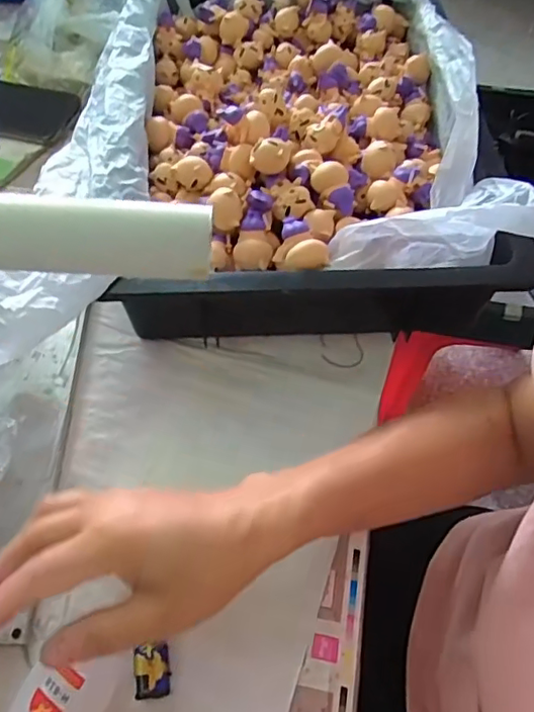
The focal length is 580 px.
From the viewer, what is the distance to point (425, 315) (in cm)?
44.5

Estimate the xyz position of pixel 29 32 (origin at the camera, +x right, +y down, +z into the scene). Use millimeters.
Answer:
(-268, -365, 634)

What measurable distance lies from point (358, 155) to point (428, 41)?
0.503 feet

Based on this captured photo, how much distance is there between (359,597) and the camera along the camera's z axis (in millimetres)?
387

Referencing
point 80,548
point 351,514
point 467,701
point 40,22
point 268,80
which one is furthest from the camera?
point 40,22

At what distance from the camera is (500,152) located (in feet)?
2.804

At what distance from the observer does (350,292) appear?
0.398m

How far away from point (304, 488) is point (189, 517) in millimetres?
67

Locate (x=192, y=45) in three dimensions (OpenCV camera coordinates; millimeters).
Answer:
(-74, -312, 567)

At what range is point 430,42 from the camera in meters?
0.529

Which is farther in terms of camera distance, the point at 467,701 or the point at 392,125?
the point at 392,125

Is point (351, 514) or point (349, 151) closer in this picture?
point (351, 514)

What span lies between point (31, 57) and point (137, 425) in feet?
1.533

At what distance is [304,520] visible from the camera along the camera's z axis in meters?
0.314

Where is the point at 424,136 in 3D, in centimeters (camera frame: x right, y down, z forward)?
(14.6, -20.5, 53.6)

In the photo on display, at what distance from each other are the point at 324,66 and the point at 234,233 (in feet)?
0.826

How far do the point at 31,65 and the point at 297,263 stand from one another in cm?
44.6

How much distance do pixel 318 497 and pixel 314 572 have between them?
0.085m

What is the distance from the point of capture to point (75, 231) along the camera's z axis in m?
0.146

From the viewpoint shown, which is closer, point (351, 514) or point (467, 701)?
point (351, 514)

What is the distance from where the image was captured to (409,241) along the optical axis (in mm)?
415

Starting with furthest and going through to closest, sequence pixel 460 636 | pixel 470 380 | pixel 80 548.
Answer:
pixel 470 380 → pixel 460 636 → pixel 80 548

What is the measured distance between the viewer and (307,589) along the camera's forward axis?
375 mm
